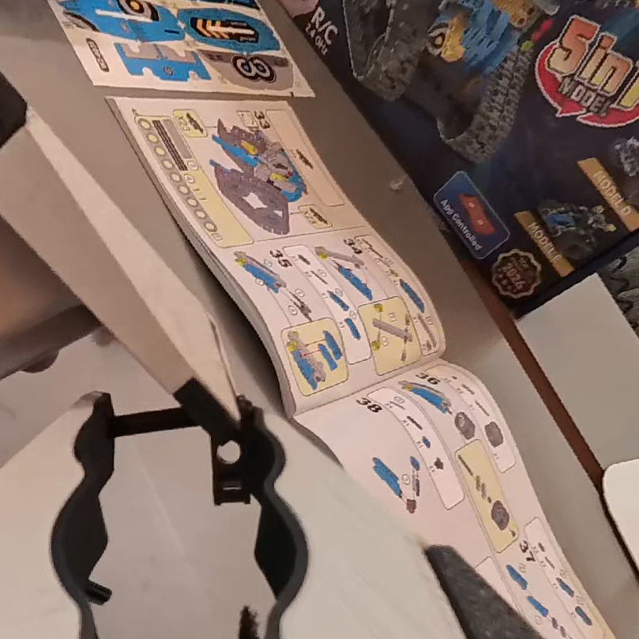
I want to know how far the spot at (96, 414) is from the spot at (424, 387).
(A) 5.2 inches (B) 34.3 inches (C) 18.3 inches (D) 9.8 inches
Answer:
(D) 9.8 inches
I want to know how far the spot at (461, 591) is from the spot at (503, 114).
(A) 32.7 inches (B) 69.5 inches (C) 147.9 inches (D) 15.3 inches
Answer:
(D) 15.3 inches
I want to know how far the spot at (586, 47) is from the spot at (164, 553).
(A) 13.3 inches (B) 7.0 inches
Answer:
(A) 13.3 inches
